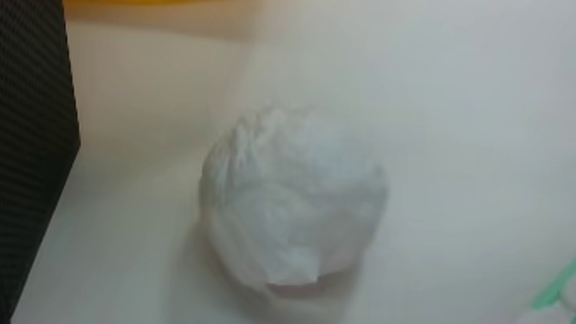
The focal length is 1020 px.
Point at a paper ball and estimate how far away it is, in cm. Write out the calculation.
Pixel: (295, 198)
Endpoints: (234, 276), (341, 127)
Size in pixels = sqrt((341 - 234)**2 + (276 - 127)**2) = 183 px
Actual size ~ 5.0 cm
Depth = focal length * actual size / size in pixels = 1020 * 5.0 / 183 = 27.9 cm
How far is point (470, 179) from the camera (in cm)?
31.7
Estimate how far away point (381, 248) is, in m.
0.304
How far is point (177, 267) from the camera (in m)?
0.303
